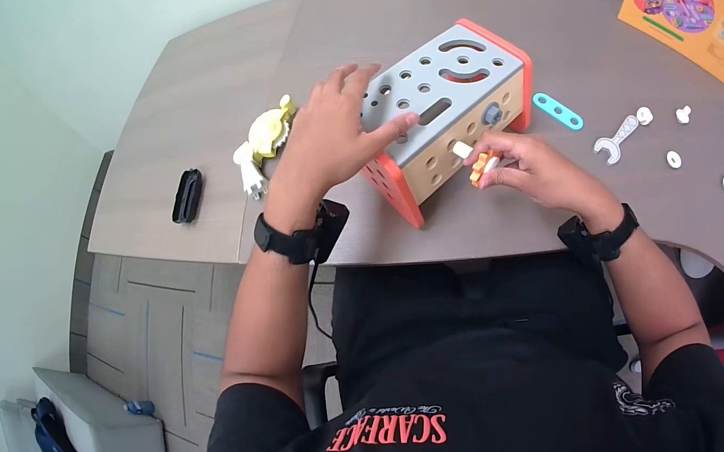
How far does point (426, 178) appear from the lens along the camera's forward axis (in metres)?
0.40

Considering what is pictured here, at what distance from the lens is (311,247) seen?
1.092 feet

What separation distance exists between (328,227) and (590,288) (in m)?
0.43

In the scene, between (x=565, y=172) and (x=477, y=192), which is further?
(x=477, y=192)

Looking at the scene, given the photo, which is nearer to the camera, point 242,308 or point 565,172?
point 565,172

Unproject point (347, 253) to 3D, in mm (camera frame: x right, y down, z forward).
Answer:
(-22, 41, 490)

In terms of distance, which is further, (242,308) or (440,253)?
(440,253)

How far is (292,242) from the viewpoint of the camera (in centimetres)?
31.5

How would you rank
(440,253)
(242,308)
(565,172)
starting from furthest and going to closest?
(440,253) → (242,308) → (565,172)

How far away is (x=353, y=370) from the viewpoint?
461 mm

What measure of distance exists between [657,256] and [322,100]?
16.13 inches

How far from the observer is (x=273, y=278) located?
32.0cm

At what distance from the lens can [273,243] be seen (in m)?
0.31

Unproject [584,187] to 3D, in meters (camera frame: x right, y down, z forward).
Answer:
(0.223, -0.034, 0.277)

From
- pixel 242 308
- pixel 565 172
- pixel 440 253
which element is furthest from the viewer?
pixel 440 253

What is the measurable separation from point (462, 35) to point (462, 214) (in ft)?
0.86

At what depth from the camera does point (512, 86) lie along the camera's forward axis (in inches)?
14.92

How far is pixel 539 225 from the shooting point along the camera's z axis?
432mm

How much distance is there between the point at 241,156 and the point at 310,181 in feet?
1.03

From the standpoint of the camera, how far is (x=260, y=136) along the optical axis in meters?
0.57

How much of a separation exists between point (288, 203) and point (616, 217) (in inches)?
13.22

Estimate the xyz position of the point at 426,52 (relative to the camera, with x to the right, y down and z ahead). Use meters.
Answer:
(0.081, -0.232, 0.390)

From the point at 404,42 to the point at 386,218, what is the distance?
18.37 inches
